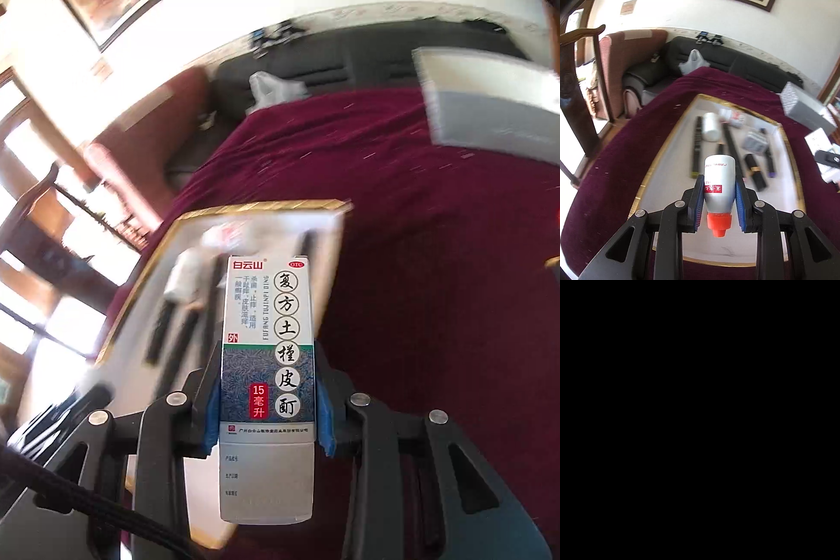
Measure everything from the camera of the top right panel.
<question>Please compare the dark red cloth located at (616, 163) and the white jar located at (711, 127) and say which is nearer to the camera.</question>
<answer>the dark red cloth</answer>
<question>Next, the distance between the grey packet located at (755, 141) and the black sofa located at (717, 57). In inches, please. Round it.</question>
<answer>52 in</answer>
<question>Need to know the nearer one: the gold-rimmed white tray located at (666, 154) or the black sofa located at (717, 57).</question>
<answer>the gold-rimmed white tray</answer>
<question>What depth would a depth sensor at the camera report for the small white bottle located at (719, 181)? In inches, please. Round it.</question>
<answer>4 in</answer>
